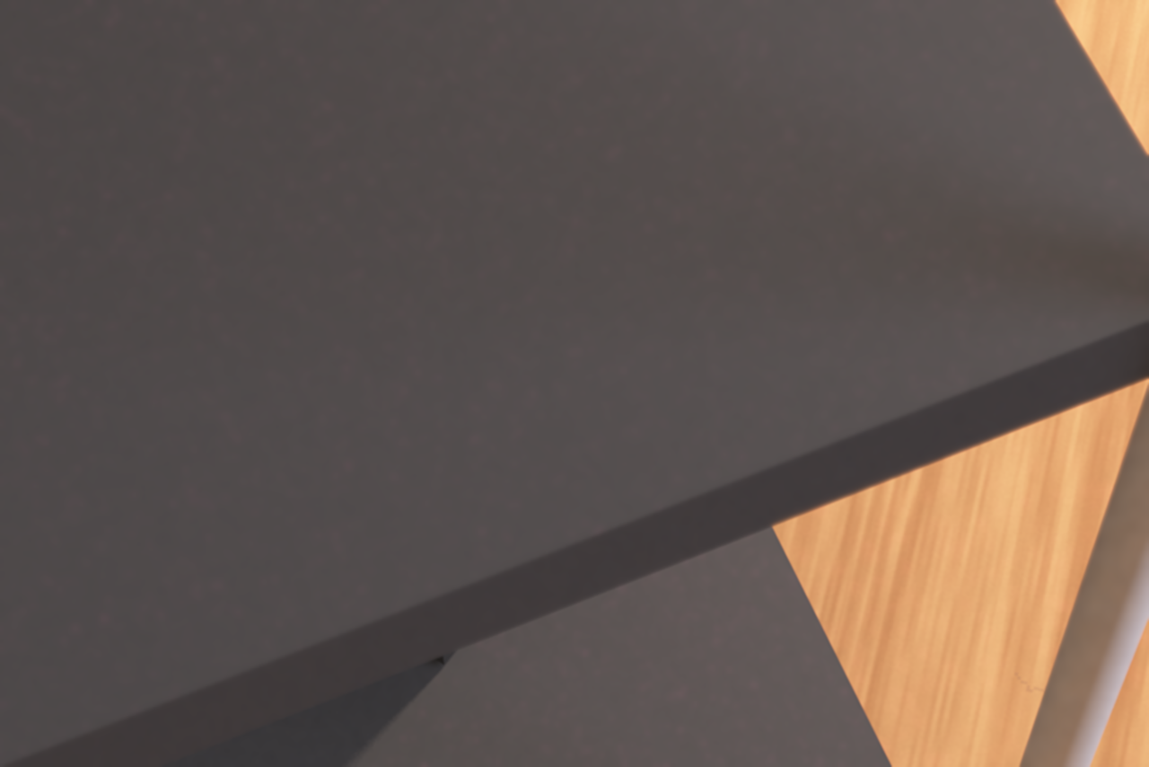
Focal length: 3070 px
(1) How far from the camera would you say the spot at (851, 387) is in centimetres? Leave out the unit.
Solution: 32.1
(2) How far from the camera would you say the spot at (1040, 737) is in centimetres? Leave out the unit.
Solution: 43.6
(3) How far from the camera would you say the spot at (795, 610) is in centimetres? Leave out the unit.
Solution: 56.4
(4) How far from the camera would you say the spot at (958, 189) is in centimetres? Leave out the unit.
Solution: 33.2
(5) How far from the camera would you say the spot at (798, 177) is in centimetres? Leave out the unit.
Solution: 33.3
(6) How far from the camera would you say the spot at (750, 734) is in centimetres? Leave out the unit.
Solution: 55.3
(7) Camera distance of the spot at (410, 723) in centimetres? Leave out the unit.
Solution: 55.5
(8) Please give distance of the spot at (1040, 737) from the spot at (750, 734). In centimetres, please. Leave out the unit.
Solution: 12.2
